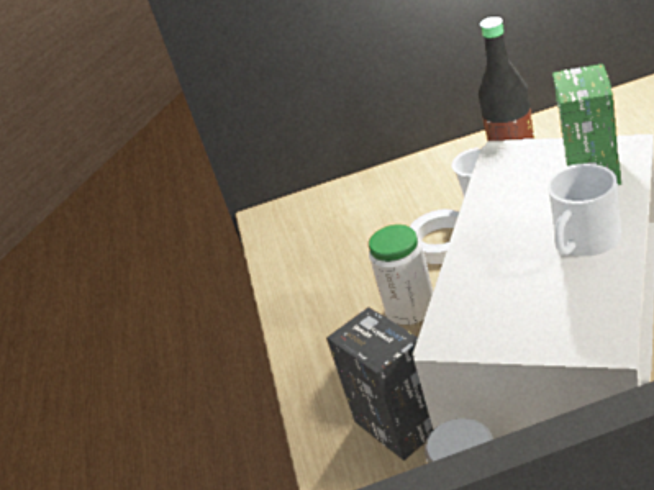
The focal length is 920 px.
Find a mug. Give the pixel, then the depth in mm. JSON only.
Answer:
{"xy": [589, 218], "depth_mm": 1053}

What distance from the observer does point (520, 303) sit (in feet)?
3.449

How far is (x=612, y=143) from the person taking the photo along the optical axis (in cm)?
114.2

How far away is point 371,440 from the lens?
3.807ft

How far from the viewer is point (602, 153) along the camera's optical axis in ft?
3.780

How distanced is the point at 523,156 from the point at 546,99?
421mm

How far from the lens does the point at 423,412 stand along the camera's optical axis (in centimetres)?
110.9

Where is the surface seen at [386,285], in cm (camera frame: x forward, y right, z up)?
(127.0, 8.2, -5.6)

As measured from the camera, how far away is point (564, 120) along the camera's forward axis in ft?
3.704

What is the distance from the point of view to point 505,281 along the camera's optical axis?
108.9cm

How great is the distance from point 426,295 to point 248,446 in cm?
119.0

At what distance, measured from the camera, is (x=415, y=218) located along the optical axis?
4.957 ft

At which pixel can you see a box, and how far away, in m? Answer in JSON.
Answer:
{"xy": [382, 381], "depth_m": 1.045}

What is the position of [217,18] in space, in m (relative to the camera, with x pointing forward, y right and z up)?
(1.465, -0.174, 0.360)
